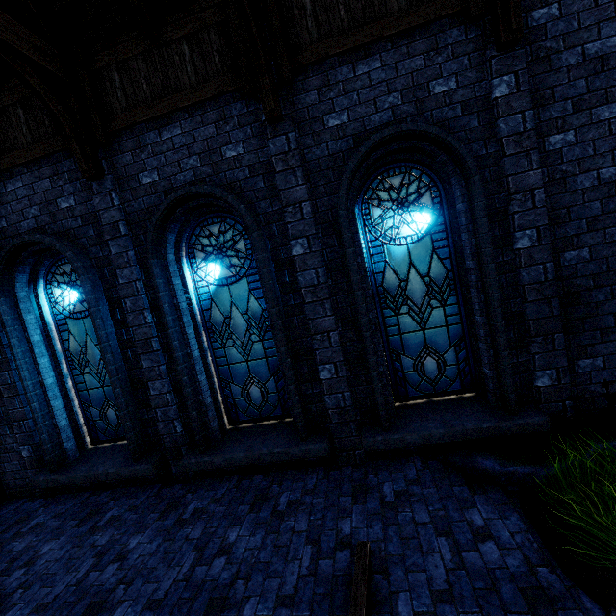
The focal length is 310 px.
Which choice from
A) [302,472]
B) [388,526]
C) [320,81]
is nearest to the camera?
[388,526]

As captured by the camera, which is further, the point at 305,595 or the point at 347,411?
the point at 347,411

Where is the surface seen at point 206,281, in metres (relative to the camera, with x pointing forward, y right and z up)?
(5.34, -1.76, 0.46)

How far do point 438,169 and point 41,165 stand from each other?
632 centimetres

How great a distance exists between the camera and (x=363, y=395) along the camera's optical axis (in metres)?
4.78

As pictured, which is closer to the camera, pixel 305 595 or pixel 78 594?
pixel 305 595

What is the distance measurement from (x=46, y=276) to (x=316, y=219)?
526 cm

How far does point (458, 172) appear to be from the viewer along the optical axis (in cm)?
411

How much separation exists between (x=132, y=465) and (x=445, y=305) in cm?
580

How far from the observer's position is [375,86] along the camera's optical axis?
4172mm

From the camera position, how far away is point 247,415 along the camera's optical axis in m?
5.57

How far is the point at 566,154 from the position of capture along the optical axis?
12.9 feet

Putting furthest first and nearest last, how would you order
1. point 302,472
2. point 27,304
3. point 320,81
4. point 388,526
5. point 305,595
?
point 27,304, point 302,472, point 320,81, point 388,526, point 305,595

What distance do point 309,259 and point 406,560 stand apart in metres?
3.74

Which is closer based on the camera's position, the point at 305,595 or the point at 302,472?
the point at 305,595

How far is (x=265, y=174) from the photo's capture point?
179 inches

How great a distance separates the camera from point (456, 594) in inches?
110

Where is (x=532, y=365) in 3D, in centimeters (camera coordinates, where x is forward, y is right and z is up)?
(431, 315, -80)

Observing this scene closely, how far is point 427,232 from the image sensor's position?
4.69 m

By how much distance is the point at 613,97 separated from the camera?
12.4ft

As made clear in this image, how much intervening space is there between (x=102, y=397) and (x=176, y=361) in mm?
2380

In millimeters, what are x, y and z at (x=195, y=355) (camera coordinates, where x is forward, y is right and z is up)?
(5125, -1866, -793)

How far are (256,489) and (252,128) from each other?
5.48 meters
